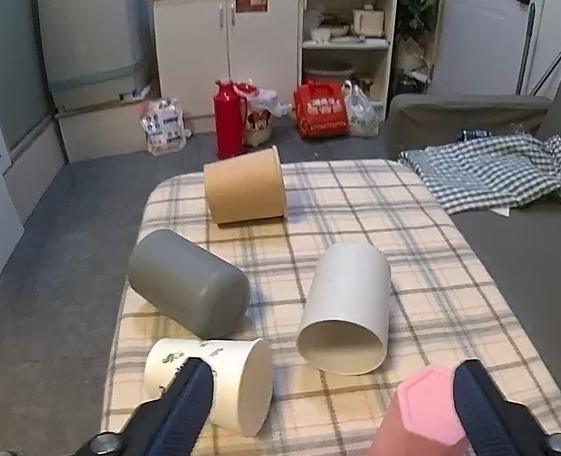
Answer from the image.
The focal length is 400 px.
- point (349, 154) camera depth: 69 in
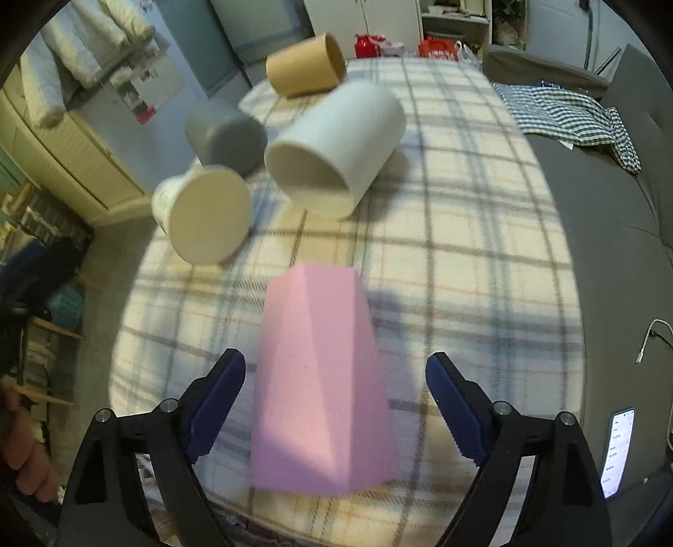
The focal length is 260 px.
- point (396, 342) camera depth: 6 in
